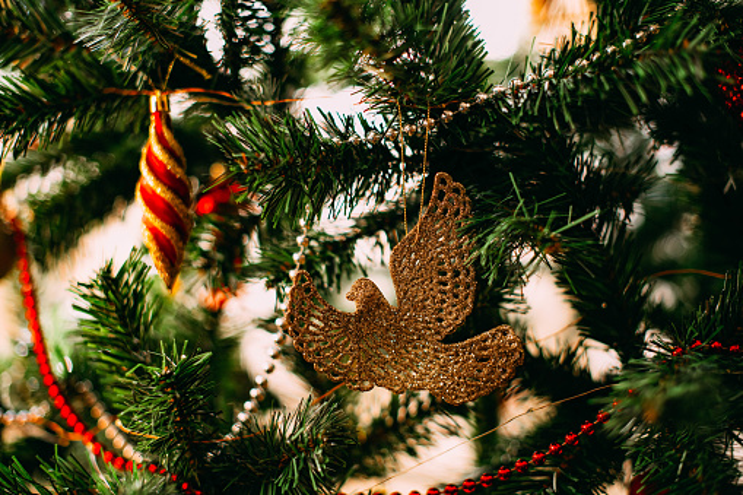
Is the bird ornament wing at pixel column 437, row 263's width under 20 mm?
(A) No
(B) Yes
(A) No

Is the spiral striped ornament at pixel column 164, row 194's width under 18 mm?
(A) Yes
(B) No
(B) No

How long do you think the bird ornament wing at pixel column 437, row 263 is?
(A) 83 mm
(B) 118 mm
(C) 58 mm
(A) 83 mm

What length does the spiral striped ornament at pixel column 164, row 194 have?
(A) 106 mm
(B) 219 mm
(A) 106 mm

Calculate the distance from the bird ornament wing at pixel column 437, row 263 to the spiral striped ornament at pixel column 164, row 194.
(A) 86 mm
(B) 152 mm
(B) 152 mm

